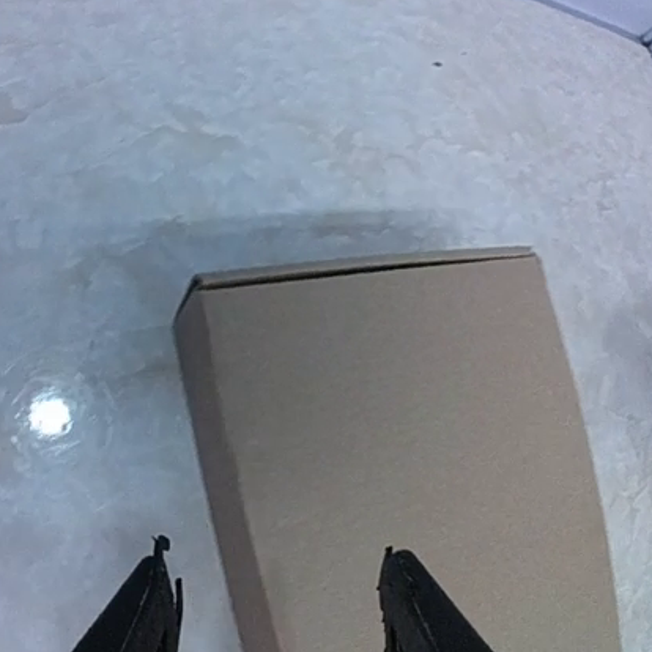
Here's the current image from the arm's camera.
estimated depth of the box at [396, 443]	21.2 cm.
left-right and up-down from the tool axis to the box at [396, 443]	4.9 cm to the right, then 5.6 cm down.
